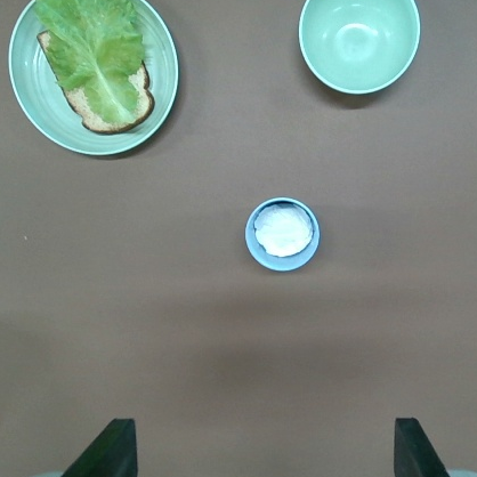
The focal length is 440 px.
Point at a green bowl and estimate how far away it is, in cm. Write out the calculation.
Location: (357, 27)
Endpoints: (299, 38), (419, 38)
Apparent size = 419 − 299 = 120 px
True size ≈ 13.4 cm
Depth = focal length × true size ÷ apparent size = 440 × 13.4 ÷ 120 = 49.1 cm
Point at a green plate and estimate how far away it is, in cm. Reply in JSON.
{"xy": [38, 94], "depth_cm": 53.0}
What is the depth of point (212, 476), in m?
0.63
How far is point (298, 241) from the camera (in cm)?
52.9
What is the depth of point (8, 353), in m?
0.60
